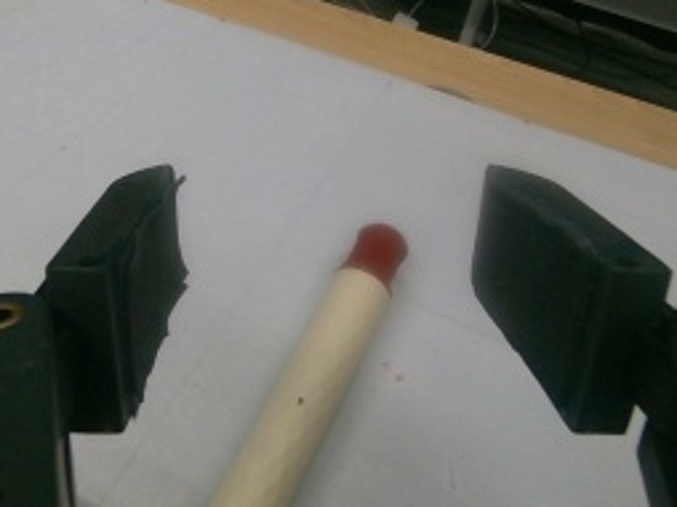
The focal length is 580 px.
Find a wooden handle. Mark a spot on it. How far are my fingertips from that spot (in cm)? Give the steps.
Where the fingertips would meet: at (327, 225), depth ≈ 11.2 cm
Wooden handle: at (318, 380), depth ≈ 18.5 cm
Ahead = object depth - fingertip depth = 18.5 - 11.2 = 7.3 cm
Right of the fingertips ≈ 0.3 cm
Down from the fingertips ≈ 5.4 cm
Total distance = sqrt(ahead^2 + right^2 + down^2) = sqrt(7.3^2 + 0.3^2 + 5.4^2) = 9.1 cm
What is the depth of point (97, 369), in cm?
7.4
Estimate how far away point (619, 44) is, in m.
1.763
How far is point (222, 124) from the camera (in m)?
0.309
